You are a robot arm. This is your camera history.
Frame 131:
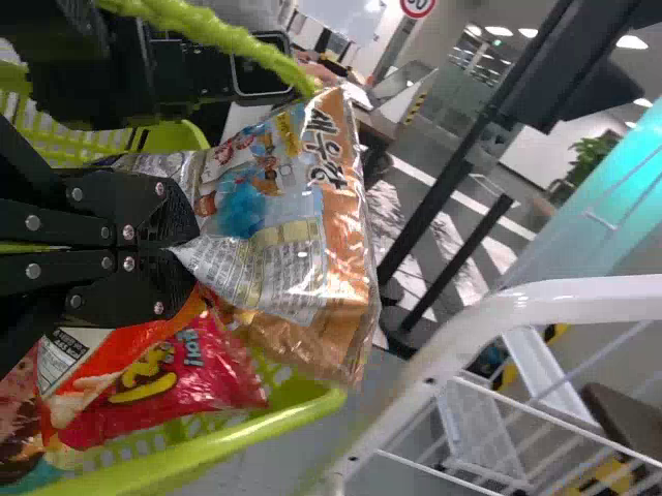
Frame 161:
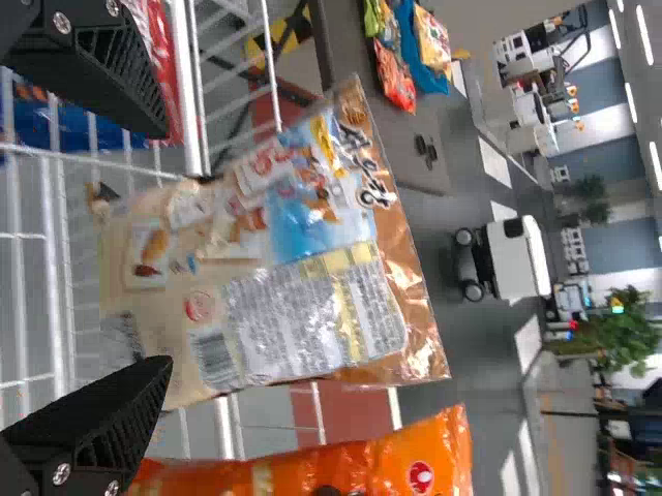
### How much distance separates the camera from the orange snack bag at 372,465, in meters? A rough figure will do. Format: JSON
{"estimate_m": 0.2}

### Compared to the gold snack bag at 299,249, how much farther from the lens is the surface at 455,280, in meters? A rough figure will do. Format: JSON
{"estimate_m": 3.4}

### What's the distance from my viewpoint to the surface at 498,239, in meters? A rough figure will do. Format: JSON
{"estimate_m": 3.6}

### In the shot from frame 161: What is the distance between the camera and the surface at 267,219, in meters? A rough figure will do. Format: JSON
{"estimate_m": 0.2}

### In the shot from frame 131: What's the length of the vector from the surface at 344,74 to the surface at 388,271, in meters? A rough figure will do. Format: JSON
{"estimate_m": 1.0}

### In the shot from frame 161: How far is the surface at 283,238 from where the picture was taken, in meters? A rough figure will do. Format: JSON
{"estimate_m": 0.2}

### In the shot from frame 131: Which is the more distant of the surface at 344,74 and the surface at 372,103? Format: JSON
{"estimate": "surface at 344,74"}

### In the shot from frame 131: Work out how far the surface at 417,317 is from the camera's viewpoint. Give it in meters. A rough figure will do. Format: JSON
{"estimate_m": 2.1}

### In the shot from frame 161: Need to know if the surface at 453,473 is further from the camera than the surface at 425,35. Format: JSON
{"estimate": false}

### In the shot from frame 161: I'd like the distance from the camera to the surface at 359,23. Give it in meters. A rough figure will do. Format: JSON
{"estimate_m": 1.1}

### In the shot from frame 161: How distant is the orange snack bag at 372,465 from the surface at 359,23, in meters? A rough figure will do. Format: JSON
{"estimate_m": 1.1}

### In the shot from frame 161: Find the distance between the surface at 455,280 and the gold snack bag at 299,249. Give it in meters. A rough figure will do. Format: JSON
{"estimate_m": 3.6}

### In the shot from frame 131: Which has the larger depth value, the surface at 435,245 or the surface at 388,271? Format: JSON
{"estimate": "surface at 435,245"}

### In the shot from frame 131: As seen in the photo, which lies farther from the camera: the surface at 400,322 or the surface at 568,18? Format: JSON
{"estimate": "surface at 400,322"}

